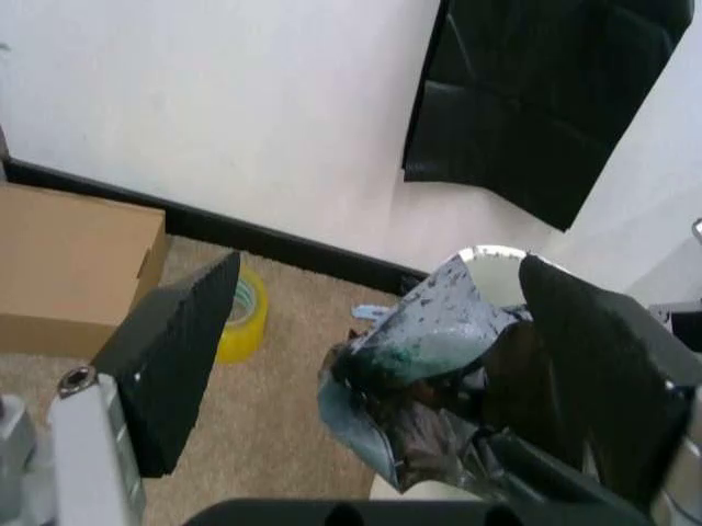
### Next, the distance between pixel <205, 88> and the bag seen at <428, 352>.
484 mm

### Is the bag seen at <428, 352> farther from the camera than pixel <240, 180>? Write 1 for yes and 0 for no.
0

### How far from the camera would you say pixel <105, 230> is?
Looks like 526 mm.

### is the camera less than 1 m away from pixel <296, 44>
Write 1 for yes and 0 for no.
1

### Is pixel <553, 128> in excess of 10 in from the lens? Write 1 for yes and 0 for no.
1

